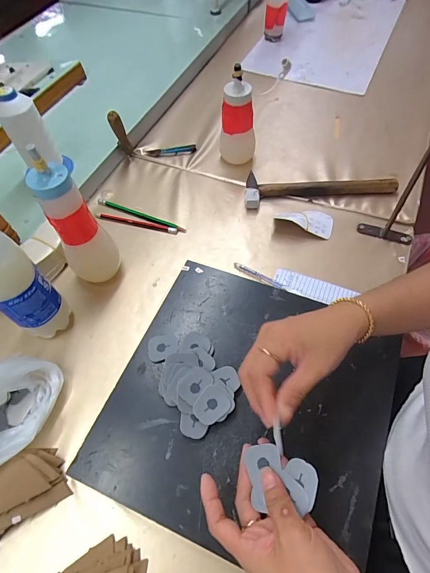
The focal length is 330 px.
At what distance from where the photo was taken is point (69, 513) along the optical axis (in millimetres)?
350

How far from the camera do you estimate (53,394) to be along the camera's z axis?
1.294 ft

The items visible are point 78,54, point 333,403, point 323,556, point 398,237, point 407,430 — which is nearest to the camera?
point 323,556

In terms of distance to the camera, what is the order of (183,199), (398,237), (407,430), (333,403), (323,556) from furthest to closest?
(183,199) > (398,237) > (333,403) > (407,430) > (323,556)

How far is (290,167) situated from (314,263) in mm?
214

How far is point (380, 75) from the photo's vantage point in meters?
0.79

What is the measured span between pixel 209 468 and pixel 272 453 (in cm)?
7.9

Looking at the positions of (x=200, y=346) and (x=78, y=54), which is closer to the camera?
(x=200, y=346)

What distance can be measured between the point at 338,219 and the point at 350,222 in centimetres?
2.0

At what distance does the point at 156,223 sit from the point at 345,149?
1.294ft

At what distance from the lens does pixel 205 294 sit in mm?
457

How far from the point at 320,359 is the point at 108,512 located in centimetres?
27.7

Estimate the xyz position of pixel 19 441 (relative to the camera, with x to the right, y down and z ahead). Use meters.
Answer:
(-0.209, 0.167, 0.355)

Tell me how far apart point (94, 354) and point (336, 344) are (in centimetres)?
31.1

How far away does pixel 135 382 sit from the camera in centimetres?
39.3

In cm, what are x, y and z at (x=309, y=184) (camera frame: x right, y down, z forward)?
(15.9, -17.1, 56.9)

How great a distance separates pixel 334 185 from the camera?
564 mm

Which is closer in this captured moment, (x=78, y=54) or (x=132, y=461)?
(x=132, y=461)

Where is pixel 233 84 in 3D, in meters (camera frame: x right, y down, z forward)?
(0.029, -0.313, 0.531)

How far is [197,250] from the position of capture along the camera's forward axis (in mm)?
522

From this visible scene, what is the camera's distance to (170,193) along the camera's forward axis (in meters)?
0.59

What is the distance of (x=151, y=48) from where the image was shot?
41.45 inches

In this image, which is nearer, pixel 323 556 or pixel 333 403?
pixel 323 556
